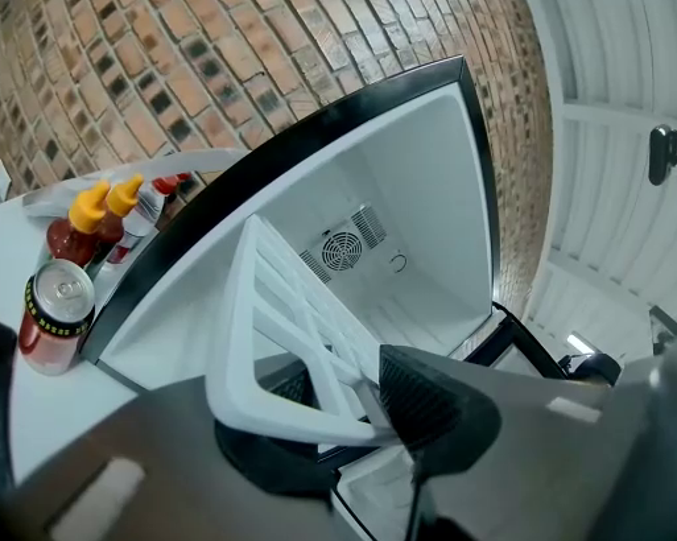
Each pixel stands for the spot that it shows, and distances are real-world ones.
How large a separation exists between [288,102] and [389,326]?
529 mm

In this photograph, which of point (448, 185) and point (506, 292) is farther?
point (506, 292)

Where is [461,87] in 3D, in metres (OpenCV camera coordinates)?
(0.102, -0.153, 0.110)

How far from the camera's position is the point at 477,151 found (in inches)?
5.71

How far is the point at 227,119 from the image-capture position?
0.31 meters

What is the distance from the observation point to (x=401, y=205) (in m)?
0.33

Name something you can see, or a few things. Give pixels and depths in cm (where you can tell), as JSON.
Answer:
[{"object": "shelf", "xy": [284, 318]}, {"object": "fan", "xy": [341, 250], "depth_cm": 37.7}, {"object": "red can", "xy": [57, 314]}]

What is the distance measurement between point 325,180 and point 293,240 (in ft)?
0.39

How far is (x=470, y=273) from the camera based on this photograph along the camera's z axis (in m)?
0.29

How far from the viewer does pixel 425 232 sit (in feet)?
1.07

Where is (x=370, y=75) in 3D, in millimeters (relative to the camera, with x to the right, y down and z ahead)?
(67, -452, 339)

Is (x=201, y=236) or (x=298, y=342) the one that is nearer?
(x=298, y=342)

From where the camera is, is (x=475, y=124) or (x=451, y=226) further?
(x=451, y=226)

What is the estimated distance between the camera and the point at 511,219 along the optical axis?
2.661ft

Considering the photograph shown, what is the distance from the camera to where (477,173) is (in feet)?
0.52

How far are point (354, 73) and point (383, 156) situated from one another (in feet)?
0.92

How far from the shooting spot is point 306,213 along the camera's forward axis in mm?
336

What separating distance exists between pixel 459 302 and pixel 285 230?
0.36 metres
